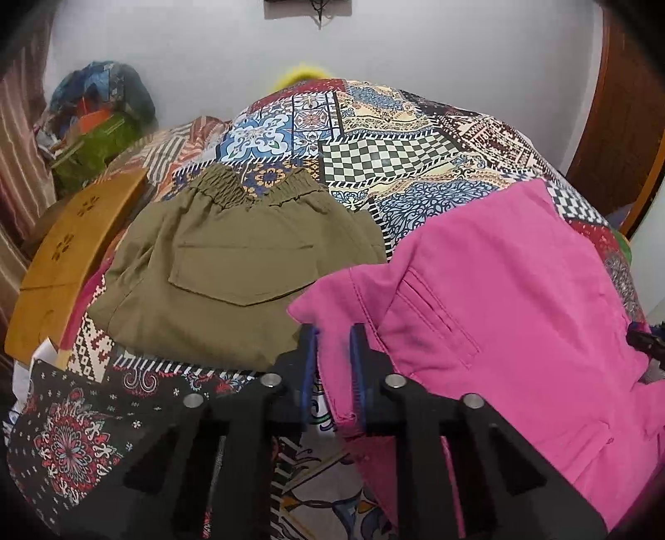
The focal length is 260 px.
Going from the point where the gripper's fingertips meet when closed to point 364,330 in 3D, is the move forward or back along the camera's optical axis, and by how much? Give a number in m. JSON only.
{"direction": "back", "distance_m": 0.022}

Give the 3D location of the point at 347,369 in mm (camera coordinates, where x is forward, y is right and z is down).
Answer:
(102, 6, 43)

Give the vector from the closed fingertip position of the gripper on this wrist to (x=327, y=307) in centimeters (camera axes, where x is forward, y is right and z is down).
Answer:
(-1.1, -0.3, -1.6)

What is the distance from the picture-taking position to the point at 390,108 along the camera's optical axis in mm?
431

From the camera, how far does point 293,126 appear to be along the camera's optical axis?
0.398 m

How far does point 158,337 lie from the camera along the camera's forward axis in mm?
144

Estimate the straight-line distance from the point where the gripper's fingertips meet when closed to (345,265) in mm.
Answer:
74

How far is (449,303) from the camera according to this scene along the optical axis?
0.114 meters

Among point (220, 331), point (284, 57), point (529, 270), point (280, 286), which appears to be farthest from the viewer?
point (284, 57)

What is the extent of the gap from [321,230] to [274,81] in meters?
1.266

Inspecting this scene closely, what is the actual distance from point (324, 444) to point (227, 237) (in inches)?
6.96

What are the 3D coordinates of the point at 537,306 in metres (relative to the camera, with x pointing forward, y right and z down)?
(0.111, 0.116, 0.022)

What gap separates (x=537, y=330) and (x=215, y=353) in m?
0.194

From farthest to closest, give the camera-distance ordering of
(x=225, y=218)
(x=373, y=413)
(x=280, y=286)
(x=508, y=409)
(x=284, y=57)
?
(x=284, y=57), (x=225, y=218), (x=280, y=286), (x=508, y=409), (x=373, y=413)

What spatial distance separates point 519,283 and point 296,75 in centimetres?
137.6

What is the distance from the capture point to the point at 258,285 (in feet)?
0.606

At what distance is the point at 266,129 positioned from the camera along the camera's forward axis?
0.392 meters

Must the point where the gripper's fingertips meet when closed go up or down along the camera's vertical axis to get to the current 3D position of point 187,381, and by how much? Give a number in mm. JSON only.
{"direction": "down", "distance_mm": 48}

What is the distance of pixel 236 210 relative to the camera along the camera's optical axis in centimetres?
23.1

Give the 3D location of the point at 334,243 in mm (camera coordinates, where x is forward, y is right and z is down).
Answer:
(213, 0, -21)

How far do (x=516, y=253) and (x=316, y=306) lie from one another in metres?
0.121

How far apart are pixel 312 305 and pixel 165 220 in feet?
0.566

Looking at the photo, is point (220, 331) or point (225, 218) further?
point (225, 218)

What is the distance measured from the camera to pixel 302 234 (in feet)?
0.731

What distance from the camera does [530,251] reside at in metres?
0.127

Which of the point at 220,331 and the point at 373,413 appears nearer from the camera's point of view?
the point at 373,413
